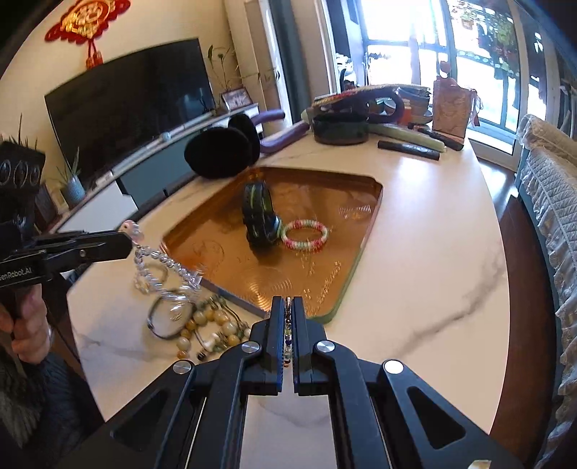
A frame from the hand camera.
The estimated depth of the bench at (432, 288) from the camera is 7 inches.
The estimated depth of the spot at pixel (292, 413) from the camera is 5 inches.
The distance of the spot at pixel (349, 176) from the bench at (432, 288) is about 8 inches.
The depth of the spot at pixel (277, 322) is 4 inches.
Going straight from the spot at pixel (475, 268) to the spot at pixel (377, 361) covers 6 inches.
